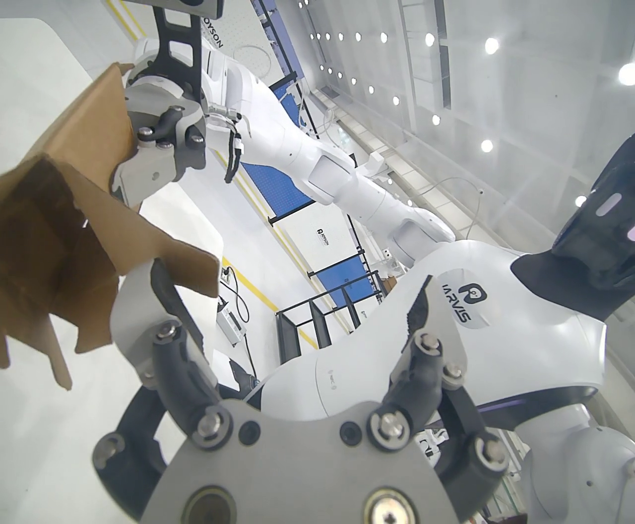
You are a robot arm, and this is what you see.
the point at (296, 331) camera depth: 254.5 centimetres
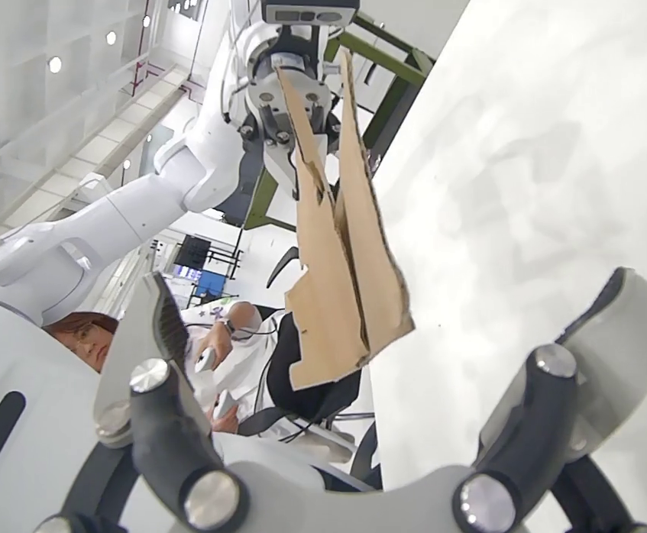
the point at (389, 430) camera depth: 46.6 centimetres
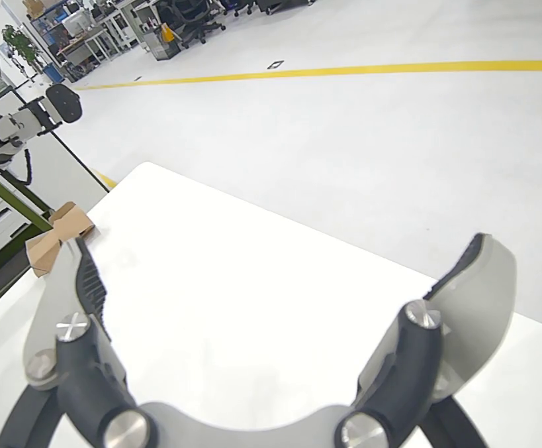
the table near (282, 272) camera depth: 42.7 centimetres
